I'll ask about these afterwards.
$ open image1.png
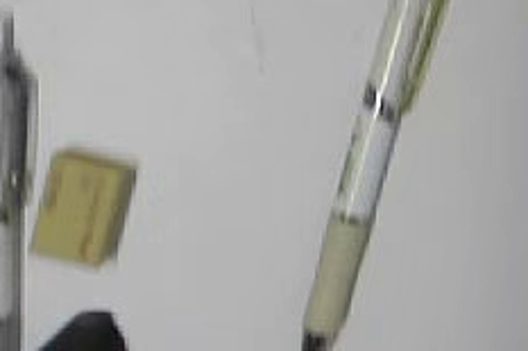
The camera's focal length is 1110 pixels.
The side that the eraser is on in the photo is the left.
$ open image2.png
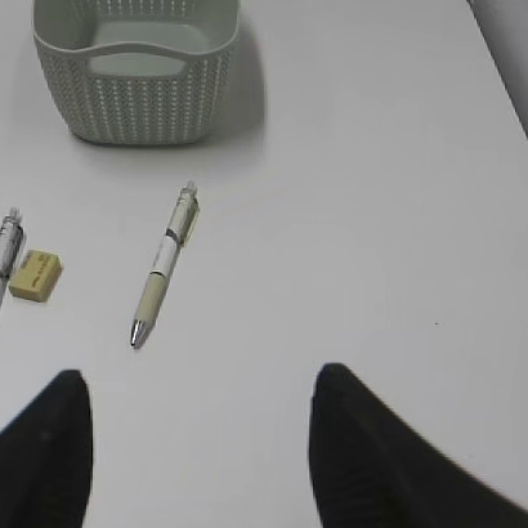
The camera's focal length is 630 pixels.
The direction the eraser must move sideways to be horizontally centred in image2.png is right.
